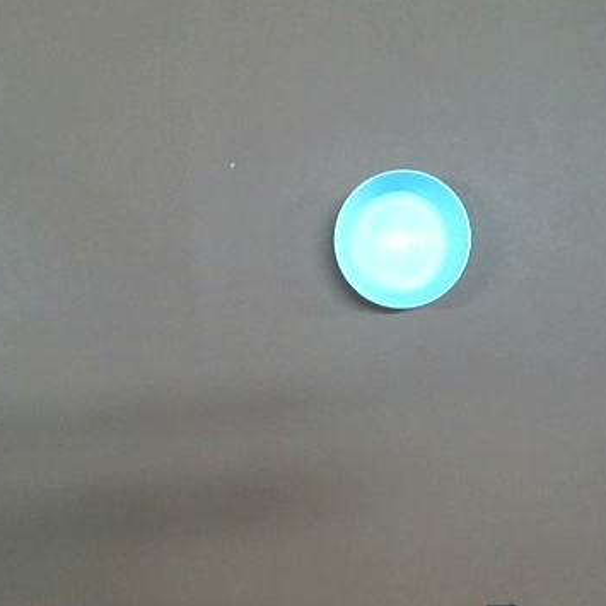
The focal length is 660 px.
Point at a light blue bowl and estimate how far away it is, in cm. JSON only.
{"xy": [402, 226], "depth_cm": 61.2}
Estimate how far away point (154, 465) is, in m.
0.646
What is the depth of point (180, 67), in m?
0.600
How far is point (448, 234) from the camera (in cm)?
60.6
